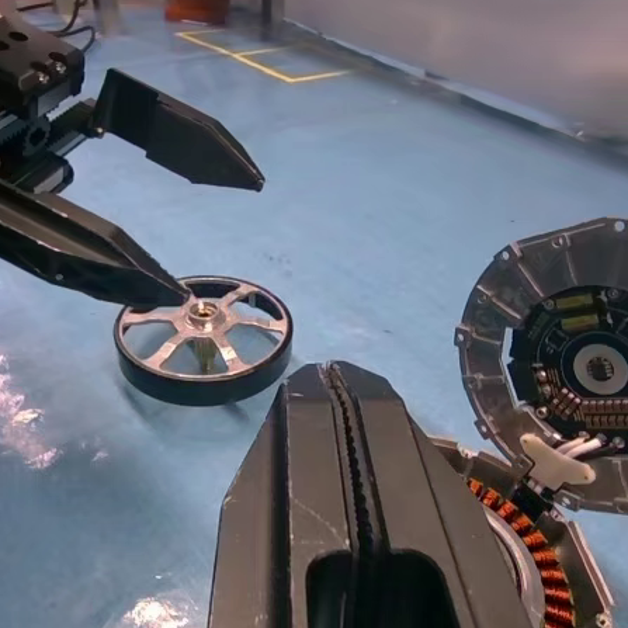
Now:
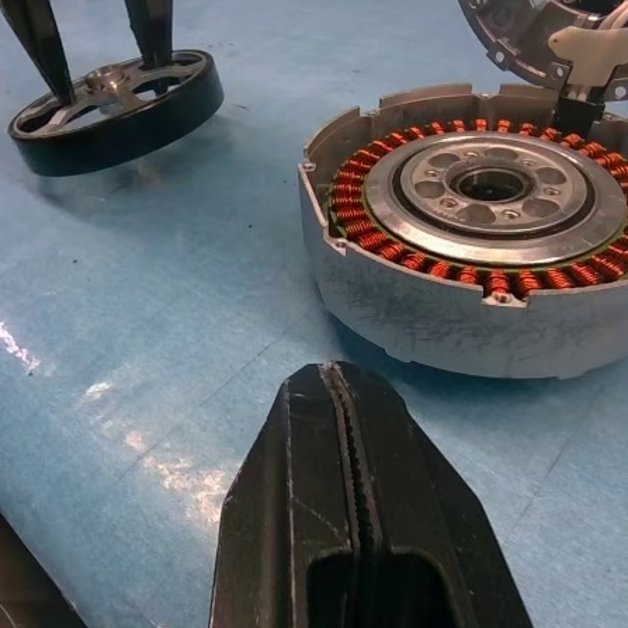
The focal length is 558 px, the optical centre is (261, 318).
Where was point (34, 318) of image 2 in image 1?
[64, 535]
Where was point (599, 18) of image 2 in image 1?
[560, 439]
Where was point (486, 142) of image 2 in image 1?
hidden
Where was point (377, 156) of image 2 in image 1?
hidden
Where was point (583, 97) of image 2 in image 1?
[539, 490]
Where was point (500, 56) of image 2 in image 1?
[484, 429]
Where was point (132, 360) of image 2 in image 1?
[132, 609]
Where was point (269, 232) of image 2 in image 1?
hidden
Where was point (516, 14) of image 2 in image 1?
[501, 405]
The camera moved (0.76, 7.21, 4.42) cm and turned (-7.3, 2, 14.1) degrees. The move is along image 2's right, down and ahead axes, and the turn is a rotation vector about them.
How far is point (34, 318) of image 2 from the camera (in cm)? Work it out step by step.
Match in image 1: (64, 535)
Lens distortion: small
Corrected for the turn = (64, 535) rotated by (7.3, -2, -14.1) degrees = (100, 501)
Shift in y = 501 - 318 = 183 px
Pixels from centre = 501 - 318 = 183 px
Depth = (focal length · move down - pixels from centre · move ahead) / shift = (558 · 7.21 - 183 · 4.42) / 183 = (4023.18 - 808.86) / 183 = 3214.32 / 183 = 17.6 cm
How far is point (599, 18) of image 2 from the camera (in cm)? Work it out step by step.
Match in image 1: (560, 439)
Lens distortion: small
Corrected for the turn = (560, 439) rotated by (7.3, -2, -14.1) degrees = (544, 294)
Shift in y = 294 - 18 = 276 px
Pixels from centre = 294 - 318 = -24 px
Depth = (focal length · move down - pixels from centre · move ahead) / shift = (558 · 7.21 - (-24) · 4.42) / 276 = (4023.18 - (-106.08)) / 276 = 4129.26 / 276 = 15.0 cm
